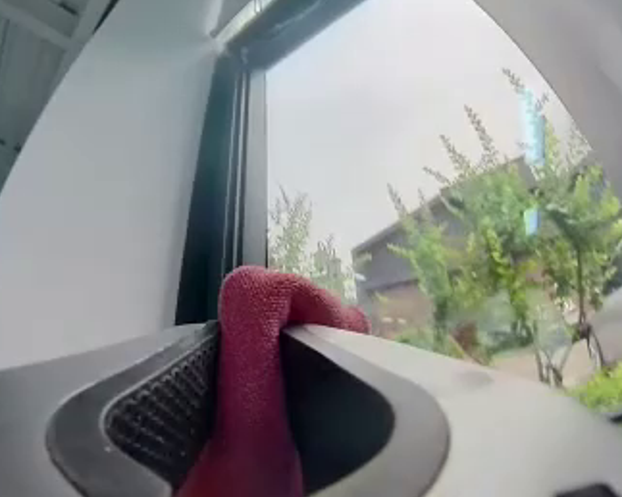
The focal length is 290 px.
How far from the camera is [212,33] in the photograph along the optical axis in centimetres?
53.4

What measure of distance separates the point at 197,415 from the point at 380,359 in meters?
0.062

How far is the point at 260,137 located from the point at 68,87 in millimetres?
344

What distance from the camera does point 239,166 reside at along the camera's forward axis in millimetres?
451

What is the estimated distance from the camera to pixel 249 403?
0.099 m

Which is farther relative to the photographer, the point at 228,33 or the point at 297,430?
the point at 228,33

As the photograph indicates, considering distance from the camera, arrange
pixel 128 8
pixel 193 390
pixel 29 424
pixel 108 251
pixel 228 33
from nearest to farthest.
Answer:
1. pixel 29 424
2. pixel 193 390
3. pixel 108 251
4. pixel 128 8
5. pixel 228 33

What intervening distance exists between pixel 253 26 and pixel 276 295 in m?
0.637

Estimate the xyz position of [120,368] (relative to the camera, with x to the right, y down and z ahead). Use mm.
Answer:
(-45, 32, 62)

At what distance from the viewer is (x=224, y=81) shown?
517 mm

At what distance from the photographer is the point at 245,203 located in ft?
1.452

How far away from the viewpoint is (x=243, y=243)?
0.418m

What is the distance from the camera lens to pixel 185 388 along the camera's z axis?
0.082 meters

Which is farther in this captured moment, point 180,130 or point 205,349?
point 180,130

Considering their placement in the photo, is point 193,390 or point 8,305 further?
point 8,305

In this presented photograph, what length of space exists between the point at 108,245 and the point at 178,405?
29.1 cm

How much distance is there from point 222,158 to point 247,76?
0.244 meters

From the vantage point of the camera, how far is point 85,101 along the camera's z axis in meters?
0.276

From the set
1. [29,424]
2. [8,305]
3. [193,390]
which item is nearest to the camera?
[29,424]

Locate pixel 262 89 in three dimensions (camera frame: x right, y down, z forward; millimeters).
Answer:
(-99, -351, 576)

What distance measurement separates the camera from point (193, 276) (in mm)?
376

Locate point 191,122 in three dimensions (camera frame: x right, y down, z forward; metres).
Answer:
(-0.204, -0.216, 0.442)

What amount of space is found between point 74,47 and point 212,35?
4.186ft
